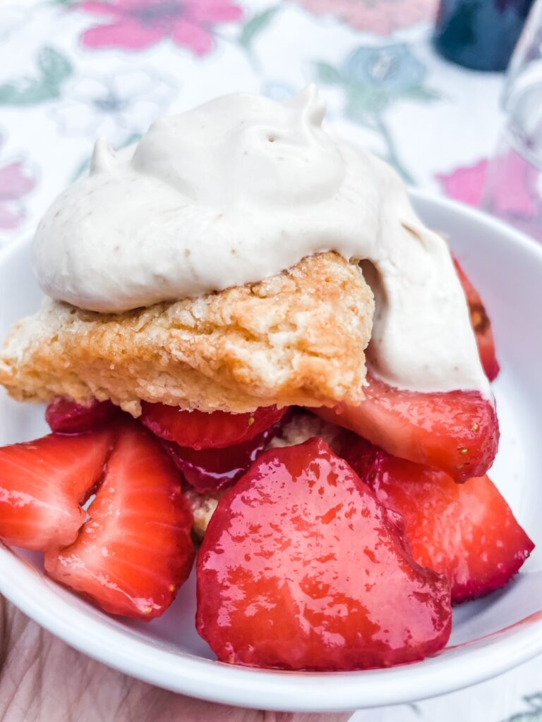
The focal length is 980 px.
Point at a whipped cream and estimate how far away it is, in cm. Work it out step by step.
Location: (257, 230)
Edges: (77, 183), (459, 284)
Size in pixels = sqrt((459 - 77)^2 + (284 - 183)^2) = 395 px
Physical size ≈ 5.9 cm
Depth = focal length * physical size / size in pixels = 980 * 5.9 / 395 = 14.6 cm
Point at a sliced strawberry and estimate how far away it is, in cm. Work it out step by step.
Location: (313, 572)
Edges: (214, 514), (442, 646)
Size in pixels = sqrt((442 - 214)^2 + (646 - 514)^2) = 263 px
Physical size ≈ 3.6 cm
Depth = focal length * physical size / size in pixels = 980 * 3.6 / 263 = 13.4 cm
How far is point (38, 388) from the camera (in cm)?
15.4
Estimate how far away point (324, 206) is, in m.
0.143
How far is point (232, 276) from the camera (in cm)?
13.8
